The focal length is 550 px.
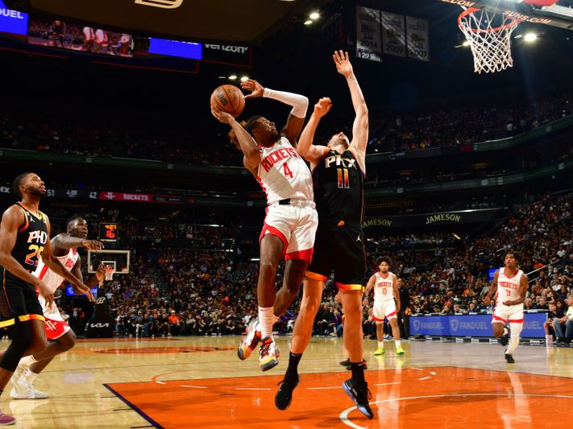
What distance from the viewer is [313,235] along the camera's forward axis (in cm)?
466

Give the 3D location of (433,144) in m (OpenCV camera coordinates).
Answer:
(9.91, -4.73, 36.98)

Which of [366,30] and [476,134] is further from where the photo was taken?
[476,134]

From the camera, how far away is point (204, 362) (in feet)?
34.8

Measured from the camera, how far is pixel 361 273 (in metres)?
4.77

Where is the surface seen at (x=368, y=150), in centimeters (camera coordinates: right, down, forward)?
(585, -453, 3902)

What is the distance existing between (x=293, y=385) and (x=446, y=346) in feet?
36.4

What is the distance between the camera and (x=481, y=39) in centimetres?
1432

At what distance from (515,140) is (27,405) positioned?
33296 millimetres

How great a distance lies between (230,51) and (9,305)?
23.5 m

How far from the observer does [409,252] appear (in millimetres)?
34364

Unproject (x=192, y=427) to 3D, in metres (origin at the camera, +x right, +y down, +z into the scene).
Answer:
(-0.71, 1.62, 4.18)

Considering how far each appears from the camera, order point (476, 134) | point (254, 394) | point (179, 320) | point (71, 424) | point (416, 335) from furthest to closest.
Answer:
point (476, 134), point (179, 320), point (416, 335), point (254, 394), point (71, 424)

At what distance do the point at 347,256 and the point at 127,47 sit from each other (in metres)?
24.5

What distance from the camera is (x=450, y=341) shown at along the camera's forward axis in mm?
17111

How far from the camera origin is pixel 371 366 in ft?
29.7

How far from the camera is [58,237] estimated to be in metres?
6.44

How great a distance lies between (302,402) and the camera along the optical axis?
17.3 feet

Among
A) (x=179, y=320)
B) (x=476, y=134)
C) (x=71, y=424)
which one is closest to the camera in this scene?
(x=71, y=424)

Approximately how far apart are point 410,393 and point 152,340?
16.1 m

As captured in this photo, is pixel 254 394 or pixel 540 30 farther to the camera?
pixel 540 30

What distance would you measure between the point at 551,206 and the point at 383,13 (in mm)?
13729

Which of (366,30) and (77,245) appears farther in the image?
(366,30)
